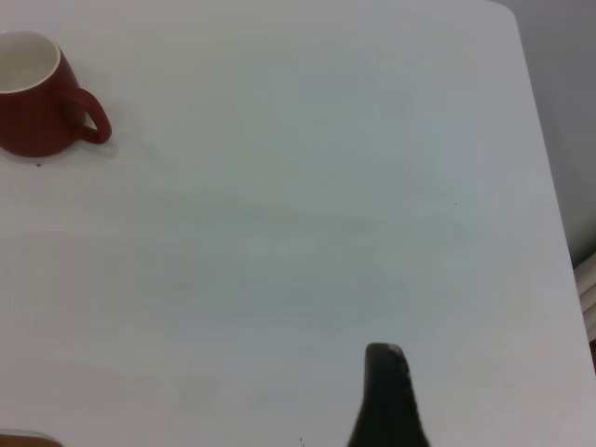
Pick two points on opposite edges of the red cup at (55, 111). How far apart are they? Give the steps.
Actual size ≈ 10.5 cm
Endpoints: (55, 43), (55, 154)
Size in pixels = 154 - 43 = 111 px
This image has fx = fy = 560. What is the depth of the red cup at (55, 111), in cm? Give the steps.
Distance from the camera = focal length × actual size / size in pixels = 560 × 10.5 / 111 = 53.0 cm
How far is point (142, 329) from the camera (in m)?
0.48
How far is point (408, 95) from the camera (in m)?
0.63
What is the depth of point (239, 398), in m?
0.46
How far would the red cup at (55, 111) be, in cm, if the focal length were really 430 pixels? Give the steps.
Distance from the camera = focal length × actual size / size in pixels = 430 × 10.5 / 111 = 40.7 cm
